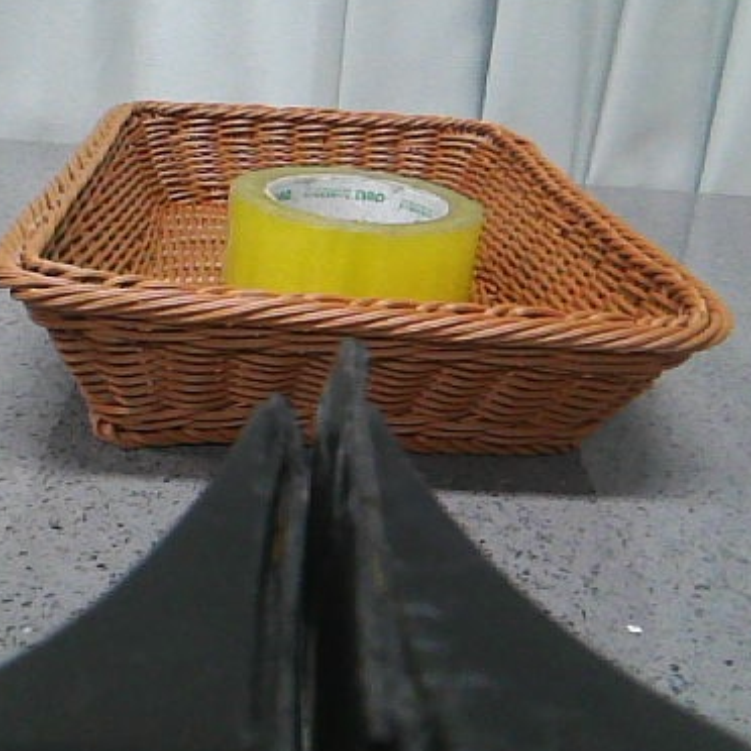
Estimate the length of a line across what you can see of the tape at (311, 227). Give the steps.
True size ≈ 10.2 cm
Edge pixels: (231, 224), (477, 240)
Apparent size = √((477 − 231)² + (240 − 224)²) = 247 px
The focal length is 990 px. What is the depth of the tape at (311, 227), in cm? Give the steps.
Distance = focal length × true size ÷ apparent size = 990 × 10.2 ÷ 247 = 40.9 cm
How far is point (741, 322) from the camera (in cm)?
51.9
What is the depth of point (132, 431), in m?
0.335
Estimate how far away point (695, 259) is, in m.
0.625
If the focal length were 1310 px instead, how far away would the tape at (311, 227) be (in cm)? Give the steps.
Distance = focal length × true size ÷ apparent size = 1310 × 10.2 ÷ 247 = 54.1 cm
